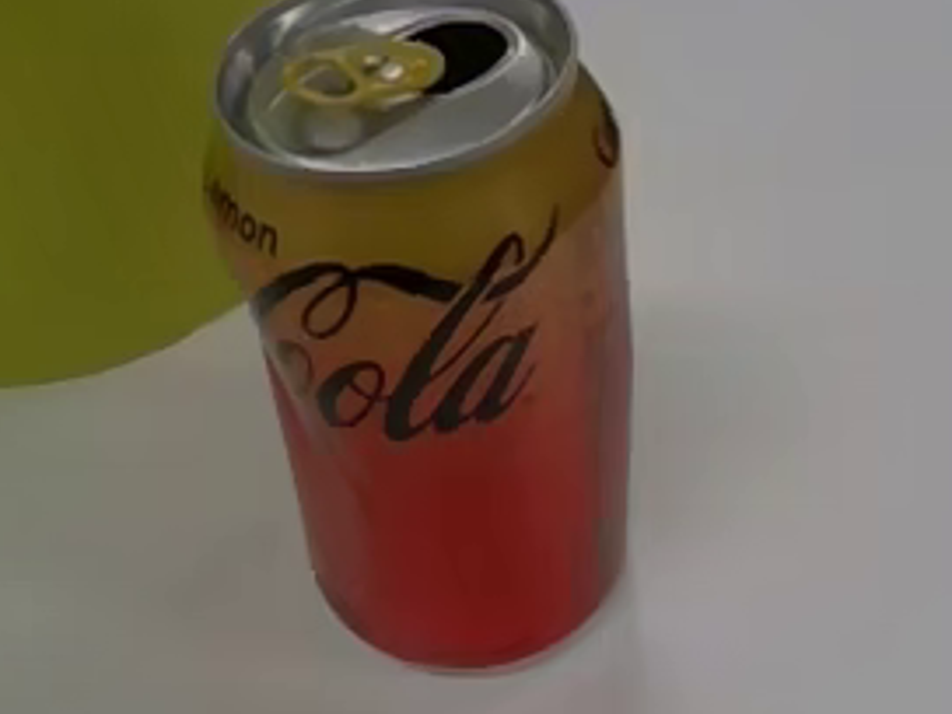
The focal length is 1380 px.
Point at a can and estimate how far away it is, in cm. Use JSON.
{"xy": [421, 218], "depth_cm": 18.4}
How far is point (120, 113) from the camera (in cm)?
29.6
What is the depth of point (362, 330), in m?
0.195
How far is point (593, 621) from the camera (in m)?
0.271
